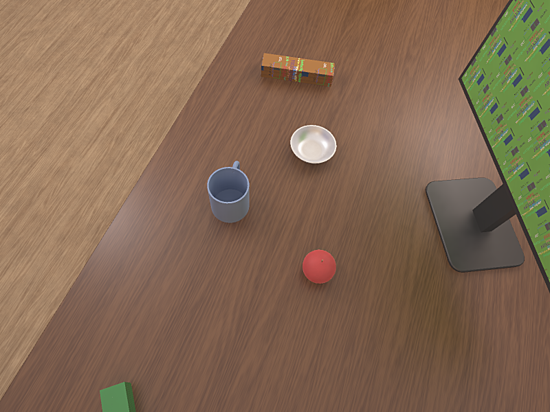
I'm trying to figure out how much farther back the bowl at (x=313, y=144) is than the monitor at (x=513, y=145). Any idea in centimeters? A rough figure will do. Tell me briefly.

22 centimeters.

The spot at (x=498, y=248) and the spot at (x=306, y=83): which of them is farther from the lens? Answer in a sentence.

The spot at (x=306, y=83) sits farther back.

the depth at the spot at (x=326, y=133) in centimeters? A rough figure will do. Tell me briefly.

Maybe 94 centimeters.

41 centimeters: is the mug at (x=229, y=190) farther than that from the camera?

yep

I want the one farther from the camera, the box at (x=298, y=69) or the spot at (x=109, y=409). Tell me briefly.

the box at (x=298, y=69)

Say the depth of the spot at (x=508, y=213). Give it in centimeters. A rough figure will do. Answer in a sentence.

It's about 78 centimeters away.

